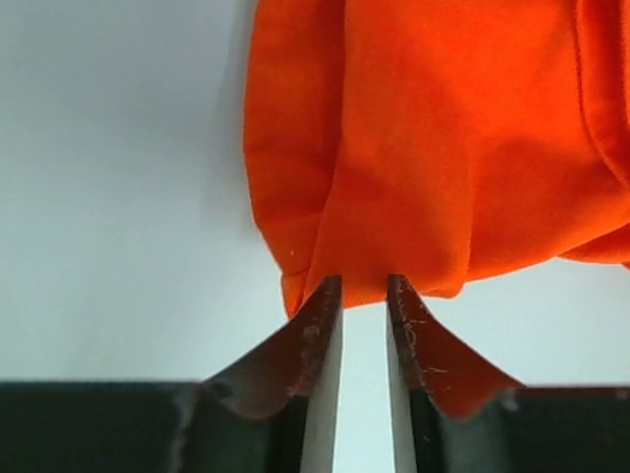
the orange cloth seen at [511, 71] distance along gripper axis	46 millimeters.
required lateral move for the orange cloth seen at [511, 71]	Right.
